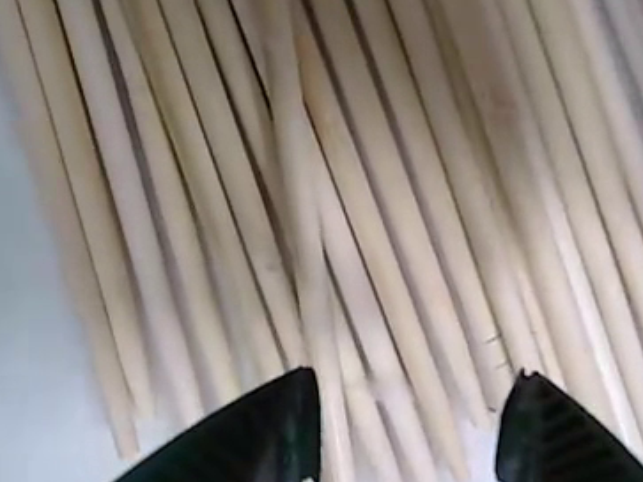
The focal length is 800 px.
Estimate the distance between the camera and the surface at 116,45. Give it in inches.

It's 5.6 in away.

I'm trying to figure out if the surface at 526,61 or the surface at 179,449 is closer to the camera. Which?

The closer one is the surface at 179,449.

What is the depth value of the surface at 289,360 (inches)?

Approximately 6.1 in.

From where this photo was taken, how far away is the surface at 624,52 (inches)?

It's about 5.7 in away.

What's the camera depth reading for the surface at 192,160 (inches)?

Estimated at 5.7 in.

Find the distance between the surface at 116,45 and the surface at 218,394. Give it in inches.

Roughly 2.7 in in a straight line.

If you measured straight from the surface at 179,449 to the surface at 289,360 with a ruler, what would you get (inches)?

Estimated: 2.0 in.

